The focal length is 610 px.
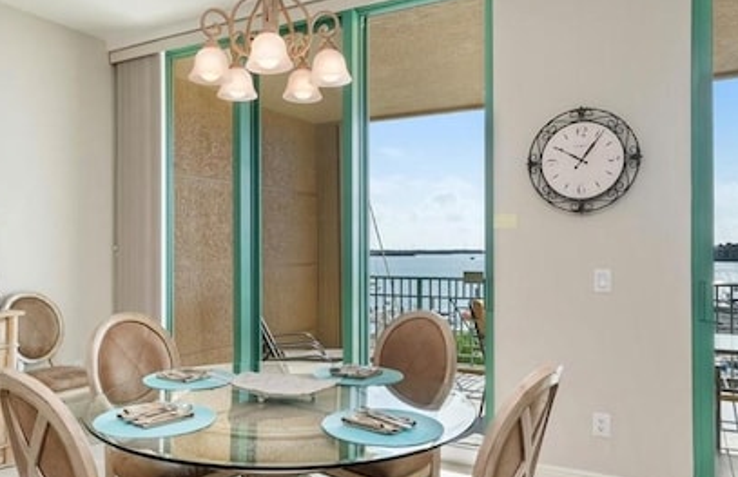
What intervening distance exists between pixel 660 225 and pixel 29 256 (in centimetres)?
390

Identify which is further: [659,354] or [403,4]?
[403,4]

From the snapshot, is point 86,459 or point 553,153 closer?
point 86,459

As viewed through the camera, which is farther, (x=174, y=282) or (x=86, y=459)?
(x=174, y=282)

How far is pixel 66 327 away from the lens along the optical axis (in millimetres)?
4328

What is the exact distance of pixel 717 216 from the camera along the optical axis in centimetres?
308

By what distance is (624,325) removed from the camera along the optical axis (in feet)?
10.3

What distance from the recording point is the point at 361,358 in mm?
3804

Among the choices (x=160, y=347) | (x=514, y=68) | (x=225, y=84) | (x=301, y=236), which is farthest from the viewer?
(x=301, y=236)

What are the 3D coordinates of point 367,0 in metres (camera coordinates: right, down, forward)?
(-0.02, -1.44, 3.69)

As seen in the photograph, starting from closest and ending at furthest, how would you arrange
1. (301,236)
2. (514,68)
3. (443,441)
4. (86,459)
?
1. (86,459)
2. (443,441)
3. (514,68)
4. (301,236)

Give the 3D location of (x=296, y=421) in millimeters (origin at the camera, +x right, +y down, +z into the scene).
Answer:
(-235, 584, 1926)

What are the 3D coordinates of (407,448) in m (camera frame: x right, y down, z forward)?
(0.10, 0.58, 1.68)

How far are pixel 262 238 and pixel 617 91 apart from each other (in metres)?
2.42

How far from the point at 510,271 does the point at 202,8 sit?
2677 millimetres

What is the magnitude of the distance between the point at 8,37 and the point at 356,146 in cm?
246

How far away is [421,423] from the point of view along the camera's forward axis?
1892mm

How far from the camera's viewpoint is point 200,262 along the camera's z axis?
453 centimetres

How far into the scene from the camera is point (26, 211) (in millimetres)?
4044

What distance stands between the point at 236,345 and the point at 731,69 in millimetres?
3336

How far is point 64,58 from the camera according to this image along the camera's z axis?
14.2ft

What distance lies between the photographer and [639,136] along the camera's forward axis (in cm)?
310

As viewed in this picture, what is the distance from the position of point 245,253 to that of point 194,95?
1.37m
